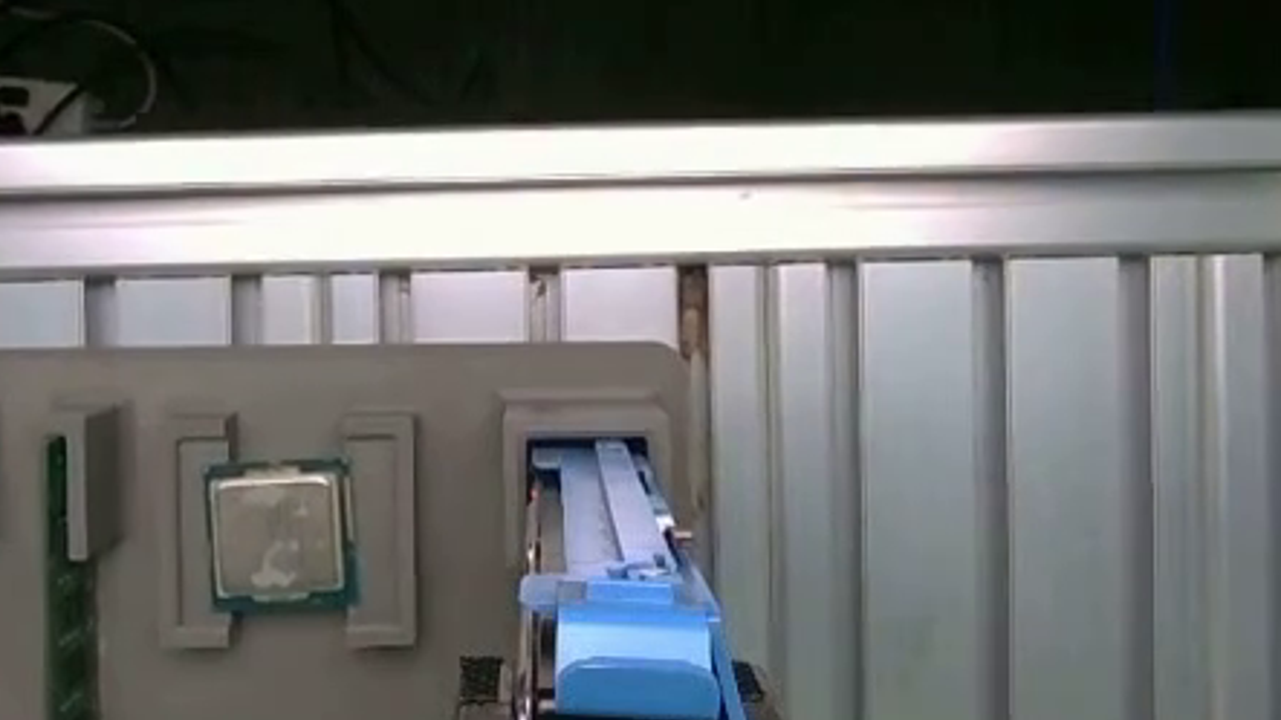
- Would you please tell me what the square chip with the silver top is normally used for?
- Running a computer's instructions
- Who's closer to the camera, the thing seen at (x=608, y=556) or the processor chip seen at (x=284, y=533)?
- The thing seen at (x=608, y=556).
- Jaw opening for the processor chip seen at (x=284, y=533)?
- 0.037 m.
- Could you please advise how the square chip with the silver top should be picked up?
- Gently, by its edges
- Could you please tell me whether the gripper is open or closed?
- Open
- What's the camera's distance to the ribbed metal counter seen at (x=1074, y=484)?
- 0.310 m.
